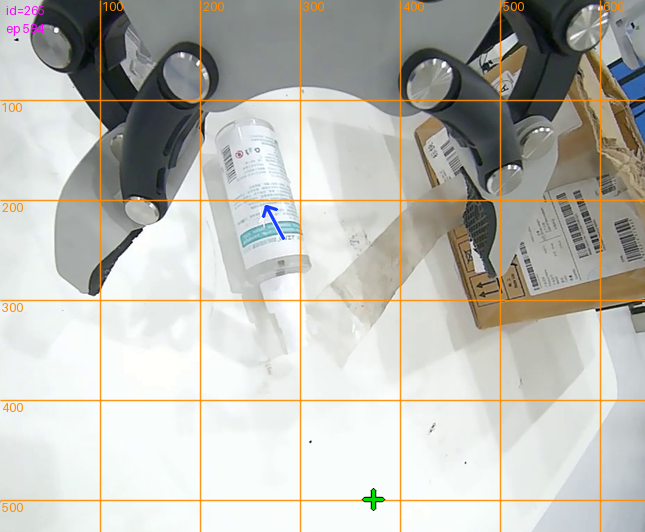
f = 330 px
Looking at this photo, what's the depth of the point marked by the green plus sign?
8.2 in.
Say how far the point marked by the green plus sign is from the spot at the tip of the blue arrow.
8.0 in.
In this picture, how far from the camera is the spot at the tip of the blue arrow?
7.5 in.
